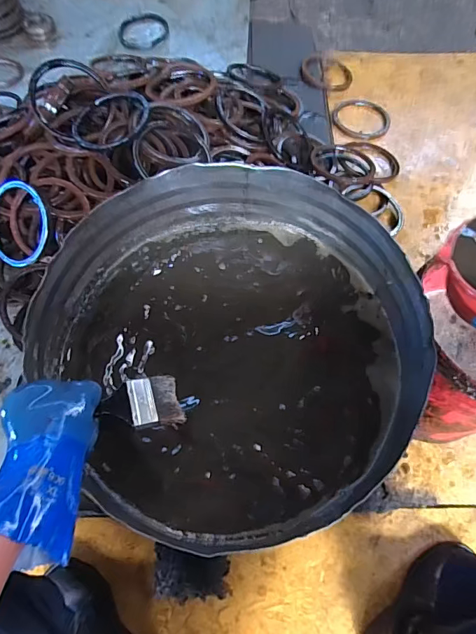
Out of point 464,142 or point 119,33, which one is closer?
point 464,142

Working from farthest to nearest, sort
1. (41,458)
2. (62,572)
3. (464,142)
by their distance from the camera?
(464,142), (62,572), (41,458)

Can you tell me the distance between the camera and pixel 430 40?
5.488ft

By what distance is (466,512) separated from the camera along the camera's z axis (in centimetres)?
80.5

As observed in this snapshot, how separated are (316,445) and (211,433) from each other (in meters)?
0.160

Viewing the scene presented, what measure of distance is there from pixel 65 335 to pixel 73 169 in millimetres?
533

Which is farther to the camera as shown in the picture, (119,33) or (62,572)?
(119,33)

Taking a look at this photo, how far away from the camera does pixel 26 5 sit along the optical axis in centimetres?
176.7

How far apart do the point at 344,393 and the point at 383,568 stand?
39.0 centimetres

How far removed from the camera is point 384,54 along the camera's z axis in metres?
1.573

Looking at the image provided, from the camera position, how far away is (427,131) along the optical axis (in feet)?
4.435

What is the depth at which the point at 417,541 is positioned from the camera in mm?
790

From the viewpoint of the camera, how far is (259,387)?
2.150ft

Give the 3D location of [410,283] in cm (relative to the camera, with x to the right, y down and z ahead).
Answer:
(26.2, -5.0, 62.0)

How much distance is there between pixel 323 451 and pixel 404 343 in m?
0.217

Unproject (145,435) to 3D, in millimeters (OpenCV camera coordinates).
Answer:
(-137, 177, 609)

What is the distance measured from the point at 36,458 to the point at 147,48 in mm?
1699

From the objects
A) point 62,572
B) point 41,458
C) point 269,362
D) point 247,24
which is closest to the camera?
point 41,458

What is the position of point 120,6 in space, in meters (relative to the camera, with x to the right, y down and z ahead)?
(-0.501, -1.325, 1.745)

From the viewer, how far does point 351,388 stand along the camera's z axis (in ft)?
2.138

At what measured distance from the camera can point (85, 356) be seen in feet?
2.238

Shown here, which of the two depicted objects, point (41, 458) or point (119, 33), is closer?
point (41, 458)

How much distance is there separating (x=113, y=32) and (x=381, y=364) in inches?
70.00
